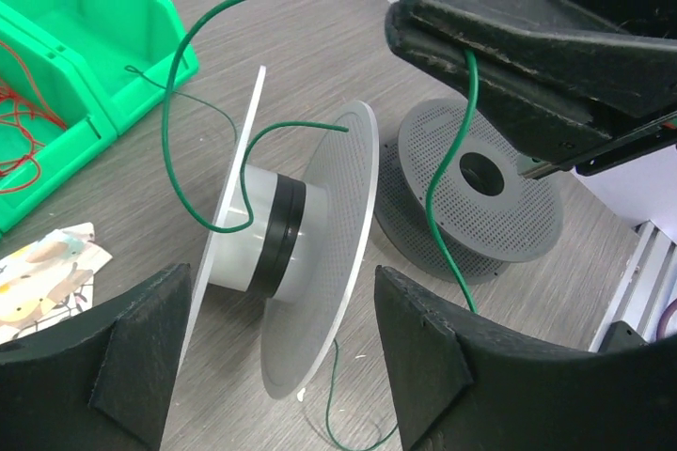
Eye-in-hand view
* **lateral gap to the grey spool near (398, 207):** right: 118 millimeters
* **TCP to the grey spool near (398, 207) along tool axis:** 210 millimeters
